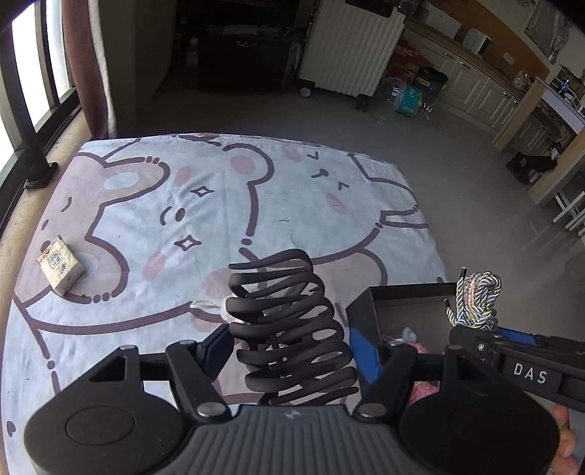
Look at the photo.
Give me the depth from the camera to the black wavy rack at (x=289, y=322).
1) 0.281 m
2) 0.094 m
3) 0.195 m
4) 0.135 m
4
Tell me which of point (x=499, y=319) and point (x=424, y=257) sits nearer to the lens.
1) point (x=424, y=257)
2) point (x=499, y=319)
1
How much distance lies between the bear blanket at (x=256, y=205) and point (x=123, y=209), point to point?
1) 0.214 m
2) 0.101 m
1
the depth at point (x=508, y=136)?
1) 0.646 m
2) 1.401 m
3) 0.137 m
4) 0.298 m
2
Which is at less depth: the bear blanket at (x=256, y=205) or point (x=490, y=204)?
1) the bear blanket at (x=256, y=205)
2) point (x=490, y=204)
1
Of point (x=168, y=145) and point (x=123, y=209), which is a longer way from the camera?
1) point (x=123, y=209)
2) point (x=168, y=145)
2
